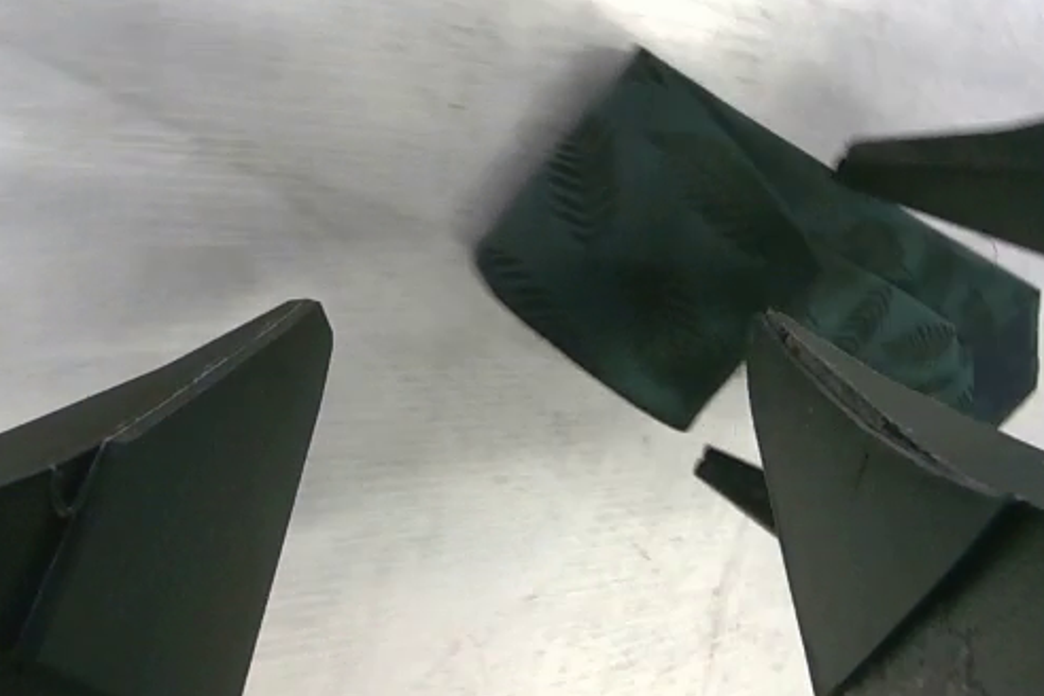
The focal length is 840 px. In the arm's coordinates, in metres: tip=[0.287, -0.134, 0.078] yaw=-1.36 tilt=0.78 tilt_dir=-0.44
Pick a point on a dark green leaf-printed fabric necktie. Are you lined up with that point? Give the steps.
Dark green leaf-printed fabric necktie: pixel (673, 221)
Going straight down, the gripper lands at: (408, 232)
Error right in the picture: about 0.056 m
Error up in the picture: about 0.003 m
Picture right, in the arm's axes = (cos(yaw), sin(yaw)) = (cos(-1.36), sin(-1.36)) = (0.209, -0.978)
Picture up, in the arm's axes = (-sin(yaw), cos(yaw)) = (0.978, 0.209)
Move = error right * picture right + error up * picture up = 0.056 * (0.209, -0.978) + 0.003 * (0.978, 0.209) = (0.015, -0.054) m
New position = tip + move = (0.287, -0.134) + (0.015, -0.054) = (0.302, -0.188) m
Distance to move = sqrt(0.015^2 + (-0.054)^2) = 0.056 m
Lined up (within 0.02 m)? 0.056 >= 0.02, so no
